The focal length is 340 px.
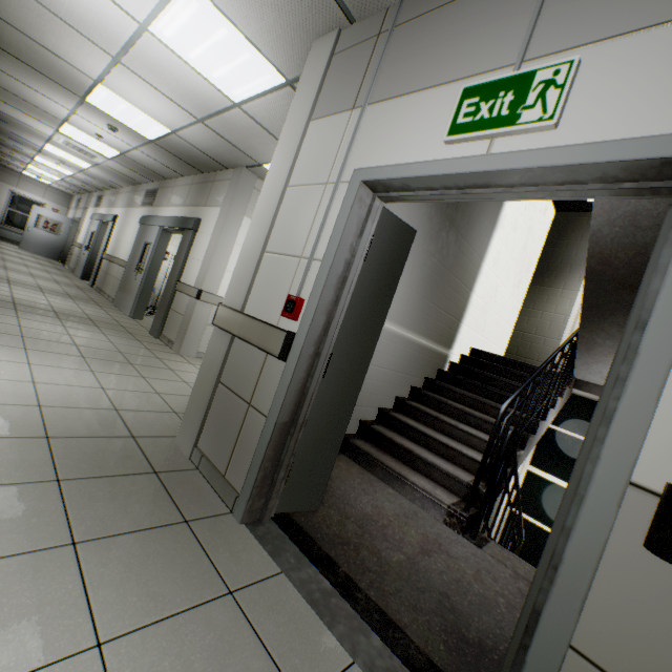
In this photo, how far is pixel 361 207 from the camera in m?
1.98

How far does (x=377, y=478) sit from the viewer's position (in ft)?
10.9

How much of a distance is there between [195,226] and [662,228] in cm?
640

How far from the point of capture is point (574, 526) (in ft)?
3.28

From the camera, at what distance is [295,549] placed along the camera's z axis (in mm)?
1899

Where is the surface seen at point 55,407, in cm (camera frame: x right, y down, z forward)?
(-210, 54, 251)

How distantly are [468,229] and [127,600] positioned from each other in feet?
16.2

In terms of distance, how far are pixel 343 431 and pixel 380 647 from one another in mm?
1129

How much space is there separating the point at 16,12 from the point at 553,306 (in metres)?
8.76

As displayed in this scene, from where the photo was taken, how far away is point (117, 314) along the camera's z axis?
287 inches

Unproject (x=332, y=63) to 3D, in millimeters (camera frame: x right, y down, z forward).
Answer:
(-26, -1954, 2410)

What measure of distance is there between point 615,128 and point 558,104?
0.24 meters

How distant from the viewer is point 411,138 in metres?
1.78

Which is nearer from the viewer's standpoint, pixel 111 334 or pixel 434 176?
pixel 434 176

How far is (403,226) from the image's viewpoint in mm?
2258

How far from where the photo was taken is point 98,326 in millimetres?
5609

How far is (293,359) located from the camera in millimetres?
1956

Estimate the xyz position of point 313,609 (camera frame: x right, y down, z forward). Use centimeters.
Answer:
(-10, 126, 154)

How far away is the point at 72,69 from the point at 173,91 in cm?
158

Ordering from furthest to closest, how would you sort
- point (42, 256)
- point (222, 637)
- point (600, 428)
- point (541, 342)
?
1. point (42, 256)
2. point (541, 342)
3. point (222, 637)
4. point (600, 428)

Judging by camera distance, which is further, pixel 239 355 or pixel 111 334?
pixel 111 334

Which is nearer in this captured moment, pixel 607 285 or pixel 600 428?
pixel 600 428

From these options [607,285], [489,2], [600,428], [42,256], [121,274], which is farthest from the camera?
[42,256]
